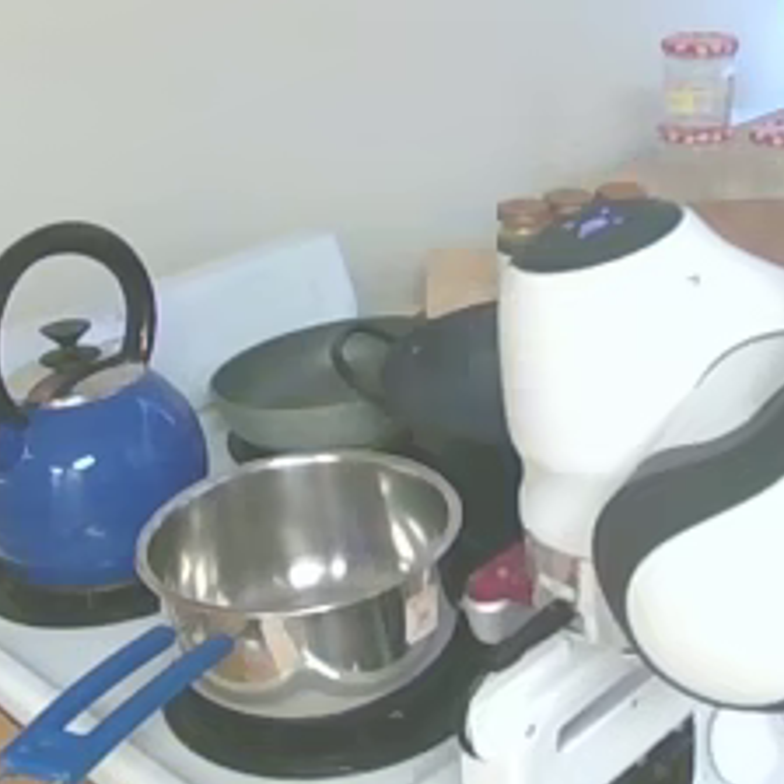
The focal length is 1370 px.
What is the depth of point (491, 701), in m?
0.562
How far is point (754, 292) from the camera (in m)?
0.498
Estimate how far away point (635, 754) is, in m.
0.615
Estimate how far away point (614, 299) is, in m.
0.501
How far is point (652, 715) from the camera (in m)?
0.615
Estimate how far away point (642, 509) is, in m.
0.437
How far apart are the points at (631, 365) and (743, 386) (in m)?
0.053
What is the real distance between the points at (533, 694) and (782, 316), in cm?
18.5
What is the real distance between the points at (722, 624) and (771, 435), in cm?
6.3
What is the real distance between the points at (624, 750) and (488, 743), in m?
0.078
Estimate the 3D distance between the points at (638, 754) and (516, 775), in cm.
8.3
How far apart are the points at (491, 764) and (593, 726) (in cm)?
5.1
